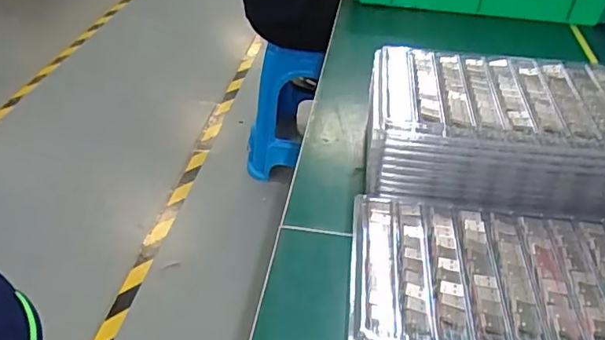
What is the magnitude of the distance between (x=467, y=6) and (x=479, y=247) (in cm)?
56.0

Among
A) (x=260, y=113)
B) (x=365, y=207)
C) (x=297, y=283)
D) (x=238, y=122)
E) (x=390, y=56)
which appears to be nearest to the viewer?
(x=297, y=283)

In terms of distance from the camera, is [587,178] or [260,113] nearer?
[587,178]

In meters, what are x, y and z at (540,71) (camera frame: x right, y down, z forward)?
(0.254, -0.105, 0.558)

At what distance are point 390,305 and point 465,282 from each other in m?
0.07

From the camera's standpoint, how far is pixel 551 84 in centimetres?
54.1

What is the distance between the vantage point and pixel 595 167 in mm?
476

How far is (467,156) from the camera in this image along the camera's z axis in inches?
19.05

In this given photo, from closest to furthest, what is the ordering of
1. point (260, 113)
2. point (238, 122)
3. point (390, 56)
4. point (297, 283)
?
point (297, 283), point (390, 56), point (260, 113), point (238, 122)

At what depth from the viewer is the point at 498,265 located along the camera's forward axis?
1.461 ft

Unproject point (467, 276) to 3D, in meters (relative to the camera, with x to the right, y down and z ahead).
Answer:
(0.136, 0.088, 0.436)

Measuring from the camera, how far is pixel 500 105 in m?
0.50

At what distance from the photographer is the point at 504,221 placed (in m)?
0.48

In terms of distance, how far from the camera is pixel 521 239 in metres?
0.47

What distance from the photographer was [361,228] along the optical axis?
489 millimetres

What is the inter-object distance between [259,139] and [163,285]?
1.720ft

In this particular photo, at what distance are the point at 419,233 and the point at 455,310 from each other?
7.8 cm

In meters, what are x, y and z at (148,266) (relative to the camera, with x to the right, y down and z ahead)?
(-0.397, 0.248, 1.393)

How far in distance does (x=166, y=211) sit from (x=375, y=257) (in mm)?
1324

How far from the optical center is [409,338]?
1.286 ft

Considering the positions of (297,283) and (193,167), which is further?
(193,167)

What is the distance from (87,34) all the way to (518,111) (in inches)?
99.35

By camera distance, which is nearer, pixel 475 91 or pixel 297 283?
pixel 297 283
